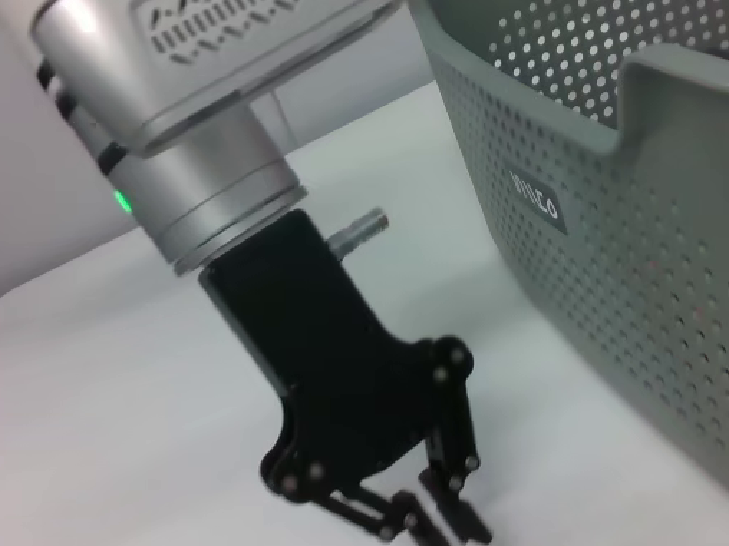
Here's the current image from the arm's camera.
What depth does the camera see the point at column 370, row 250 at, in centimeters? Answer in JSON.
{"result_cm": 60.4}
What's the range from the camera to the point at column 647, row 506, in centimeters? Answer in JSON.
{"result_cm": 35.1}
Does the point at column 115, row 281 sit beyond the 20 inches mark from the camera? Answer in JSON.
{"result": true}
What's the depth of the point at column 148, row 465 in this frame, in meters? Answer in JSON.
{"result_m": 0.500}
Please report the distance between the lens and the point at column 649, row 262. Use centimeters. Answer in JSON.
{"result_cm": 29.4}
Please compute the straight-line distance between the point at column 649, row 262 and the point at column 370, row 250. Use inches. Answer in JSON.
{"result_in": 12.7}
